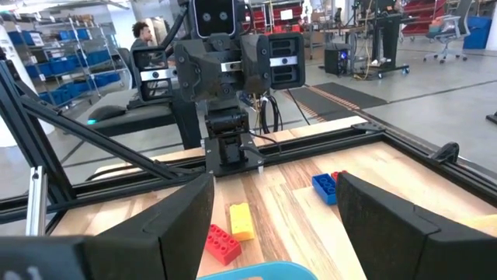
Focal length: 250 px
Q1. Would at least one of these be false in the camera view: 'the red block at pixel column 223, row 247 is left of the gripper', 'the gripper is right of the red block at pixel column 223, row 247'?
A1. No.

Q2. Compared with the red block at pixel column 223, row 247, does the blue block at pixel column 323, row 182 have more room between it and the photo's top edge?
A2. No.

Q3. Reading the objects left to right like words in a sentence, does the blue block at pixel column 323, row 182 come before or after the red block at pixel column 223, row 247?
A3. After.

